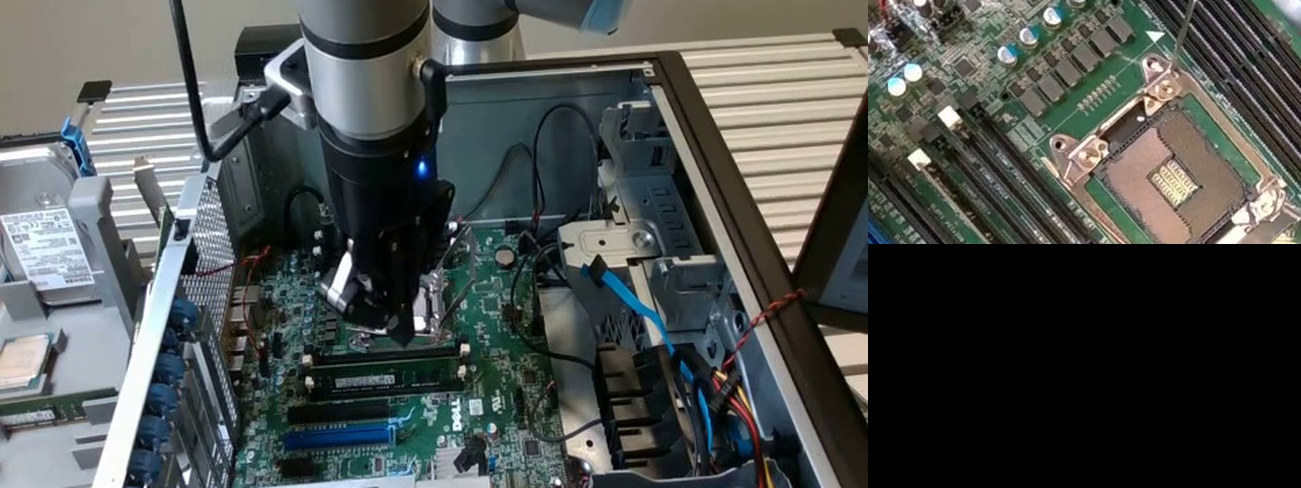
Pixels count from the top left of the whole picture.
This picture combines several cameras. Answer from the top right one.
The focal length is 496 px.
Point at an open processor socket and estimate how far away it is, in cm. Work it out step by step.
Position in the image: (1169, 176)
Opposite edges: (1111, 235), (1234, 124)
Apparent size = √((1234 - 1111)² + (235 - 124)²) = 166 px
Real size ≈ 7.8 cm
Depth = focal length × real size / apparent size = 496 × 7.8 / 166 = 23.3 cm
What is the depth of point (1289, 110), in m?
0.230
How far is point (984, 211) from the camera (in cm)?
22.2
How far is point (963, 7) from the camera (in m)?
0.222
